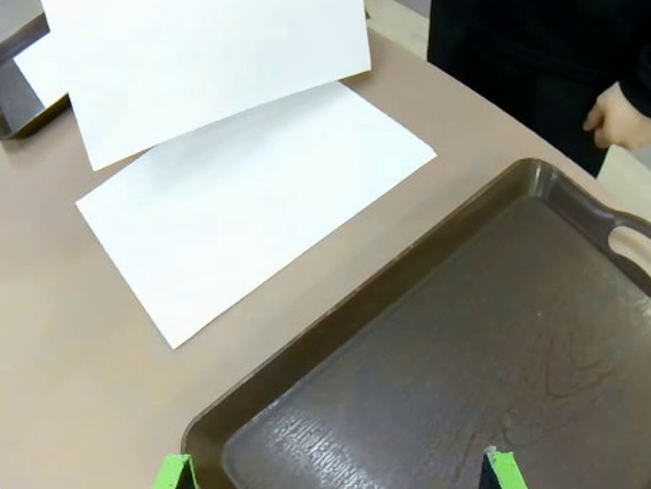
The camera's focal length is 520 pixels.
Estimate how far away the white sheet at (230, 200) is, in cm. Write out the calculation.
Physical size ≈ 29.9 cm
Edge pixels: (123, 277), (366, 103)
Size in the image = √((366 − 123)² + (277 − 103)²) = 299 px
Depth = focal length × physical size ÷ size in the image = 520 × 29.9 ÷ 299 = 52.0 cm
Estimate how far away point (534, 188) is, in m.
0.42
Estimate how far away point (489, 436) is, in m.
0.35
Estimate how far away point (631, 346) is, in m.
0.35
